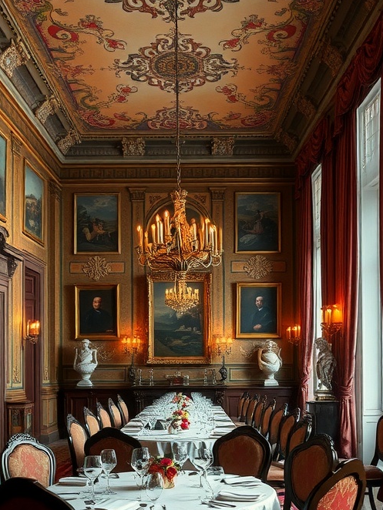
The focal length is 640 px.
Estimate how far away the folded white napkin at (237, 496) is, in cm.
358.8
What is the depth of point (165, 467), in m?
3.789
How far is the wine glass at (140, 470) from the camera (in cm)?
374.6
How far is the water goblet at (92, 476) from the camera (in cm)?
371.5
